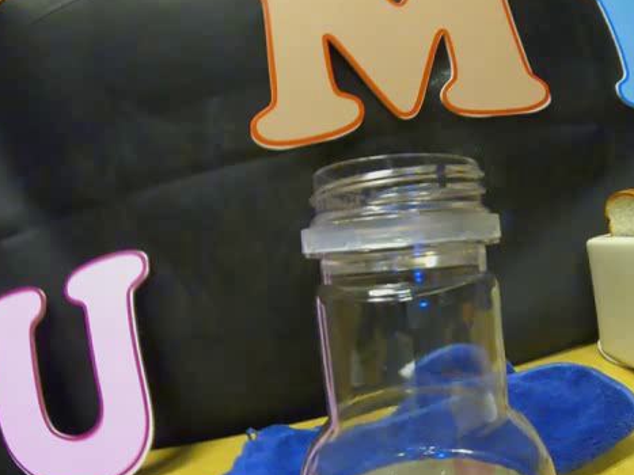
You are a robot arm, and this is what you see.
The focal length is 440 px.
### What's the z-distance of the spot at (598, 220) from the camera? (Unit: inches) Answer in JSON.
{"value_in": 20.2}

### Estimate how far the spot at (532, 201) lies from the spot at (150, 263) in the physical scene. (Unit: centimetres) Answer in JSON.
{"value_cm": 49.7}

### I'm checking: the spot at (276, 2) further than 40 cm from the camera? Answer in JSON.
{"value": true}

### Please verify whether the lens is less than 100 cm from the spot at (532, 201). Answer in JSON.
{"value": true}

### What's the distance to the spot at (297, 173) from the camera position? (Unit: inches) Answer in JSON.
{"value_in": 20.1}

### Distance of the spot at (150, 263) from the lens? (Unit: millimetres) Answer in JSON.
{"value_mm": 527}

